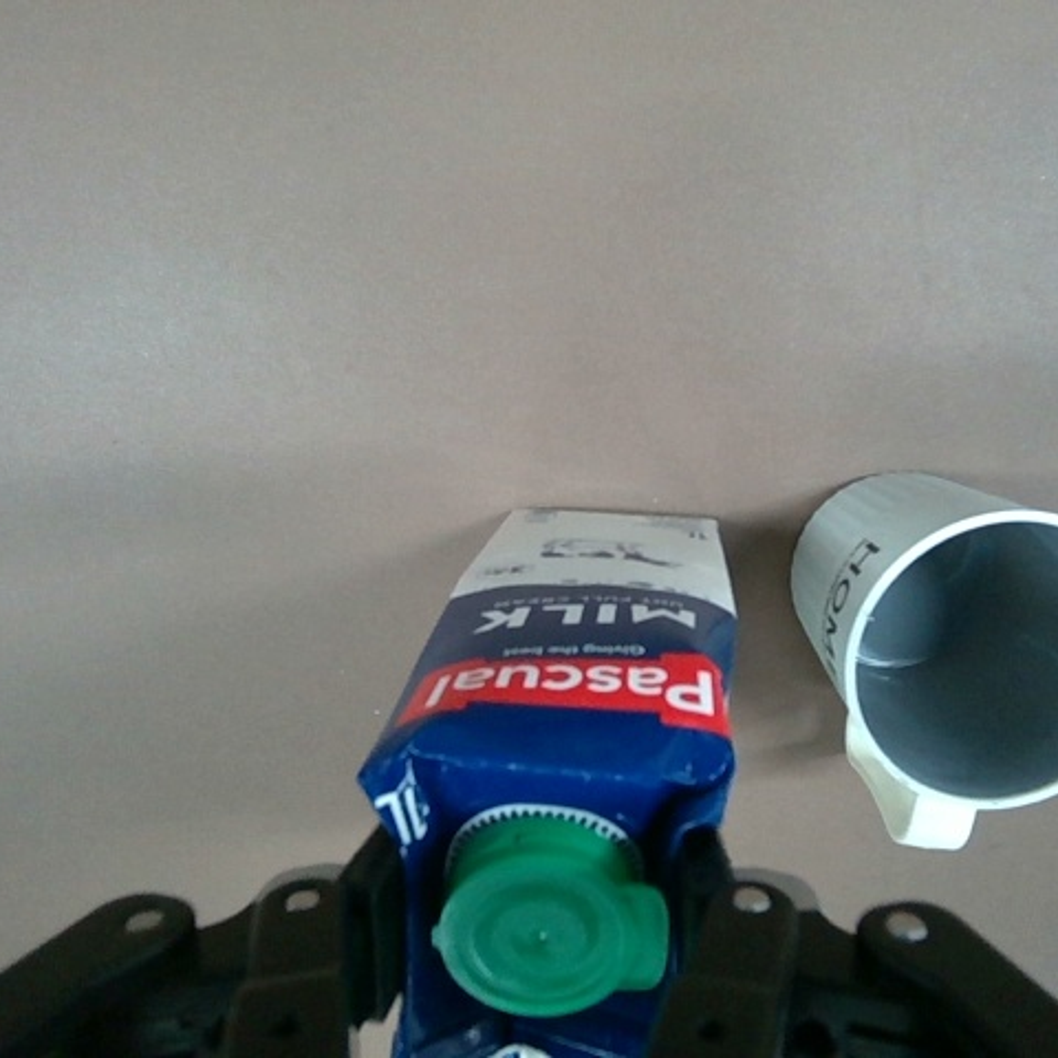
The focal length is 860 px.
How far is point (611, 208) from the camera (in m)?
0.292
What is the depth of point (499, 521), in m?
0.315
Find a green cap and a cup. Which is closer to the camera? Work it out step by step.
Green cap: at (547, 926), depth ≈ 12.6 cm
Cup: at (984, 629), depth ≈ 30.2 cm
Comparison: 12.6 < 30.2
Closer to the camera: green cap
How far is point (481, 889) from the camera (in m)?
0.126
